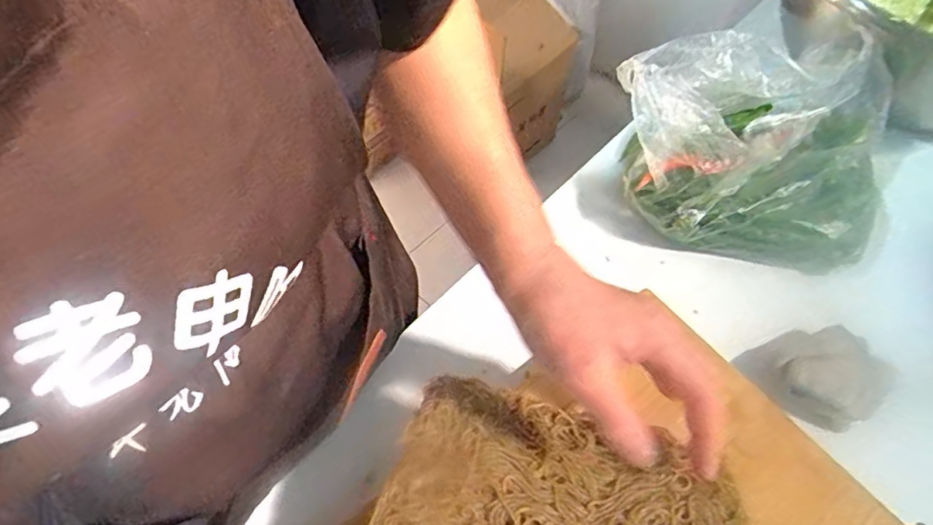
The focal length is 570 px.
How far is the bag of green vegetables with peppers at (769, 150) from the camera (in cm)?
56.3
